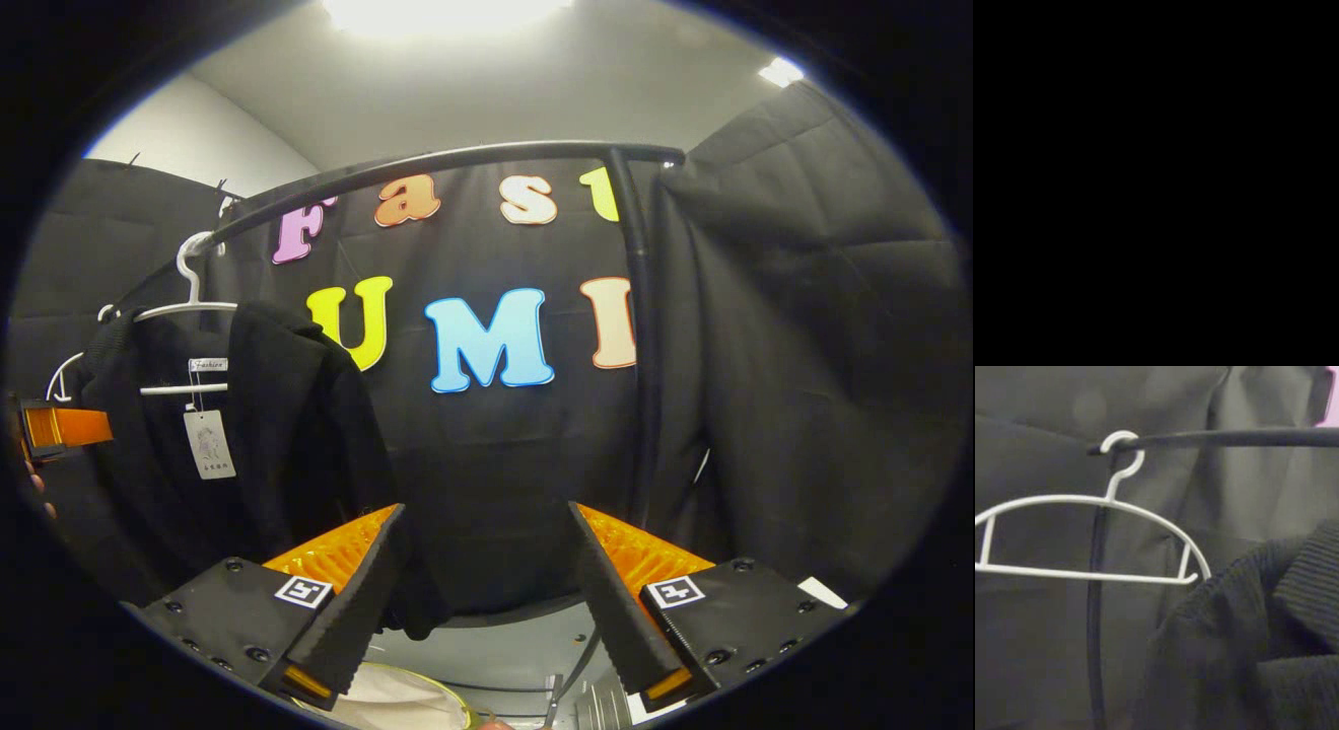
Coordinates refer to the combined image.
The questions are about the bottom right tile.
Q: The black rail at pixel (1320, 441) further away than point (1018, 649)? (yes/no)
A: no
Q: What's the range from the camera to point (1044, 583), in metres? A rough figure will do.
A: Close to 1.00 metres.
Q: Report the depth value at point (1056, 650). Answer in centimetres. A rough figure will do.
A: Close to 101 centimetres.
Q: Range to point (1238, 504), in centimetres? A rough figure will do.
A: 113 centimetres, roughly.
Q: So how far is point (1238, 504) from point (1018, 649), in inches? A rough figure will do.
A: About 29 inches apart.
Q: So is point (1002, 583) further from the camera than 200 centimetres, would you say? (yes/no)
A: no
